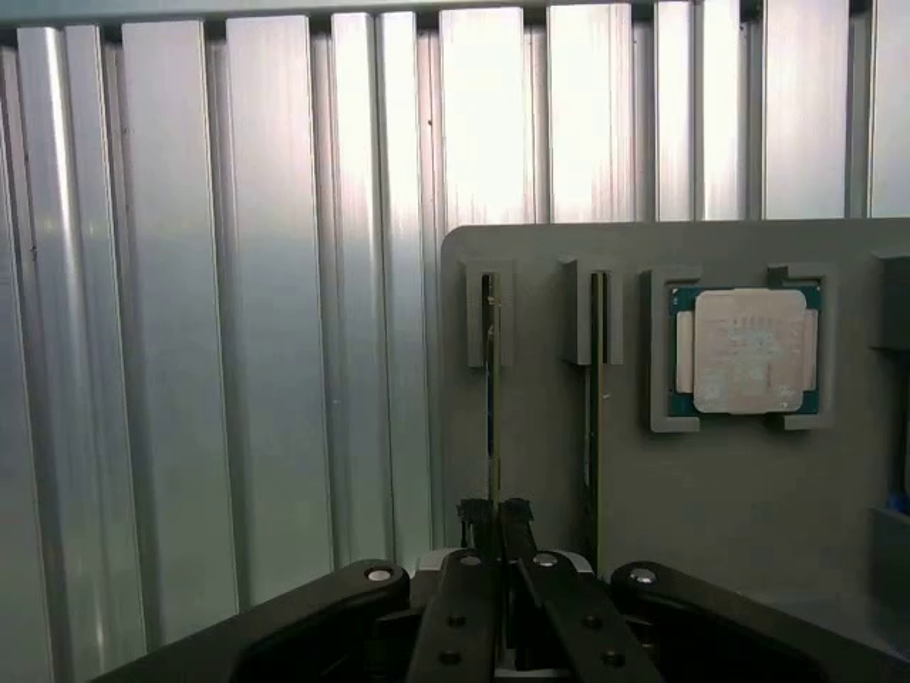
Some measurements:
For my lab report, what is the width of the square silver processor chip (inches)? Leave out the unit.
1.6
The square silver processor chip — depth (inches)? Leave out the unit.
7.6
